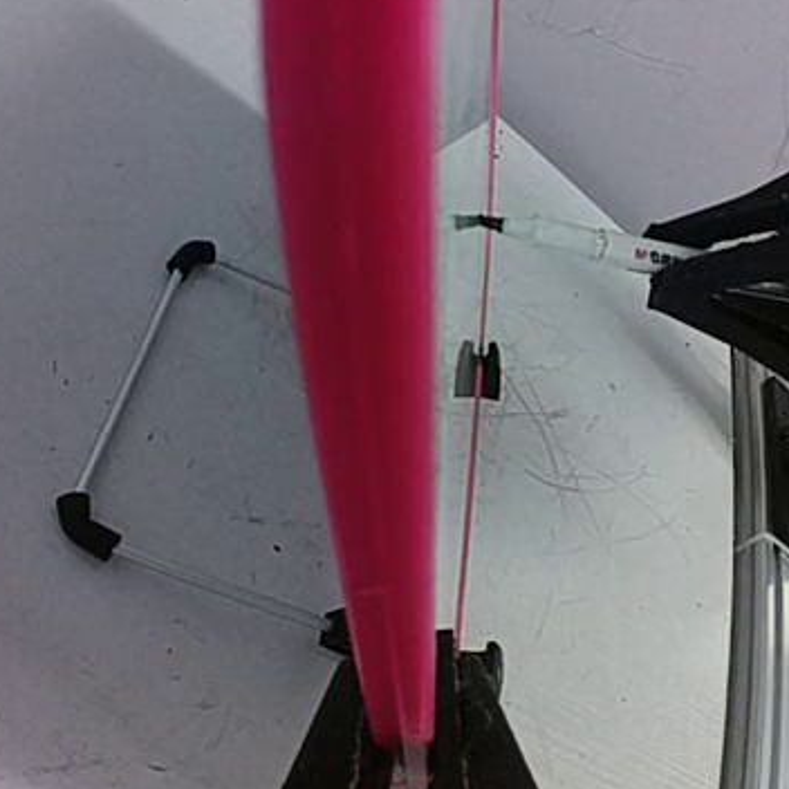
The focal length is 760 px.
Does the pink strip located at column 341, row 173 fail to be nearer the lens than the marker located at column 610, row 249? No.
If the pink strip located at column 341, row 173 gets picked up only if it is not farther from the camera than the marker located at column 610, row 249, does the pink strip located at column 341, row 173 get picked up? Yes.
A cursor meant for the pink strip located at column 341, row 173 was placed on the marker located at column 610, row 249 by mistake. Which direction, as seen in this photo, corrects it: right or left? Left.
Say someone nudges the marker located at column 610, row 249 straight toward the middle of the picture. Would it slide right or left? Left.
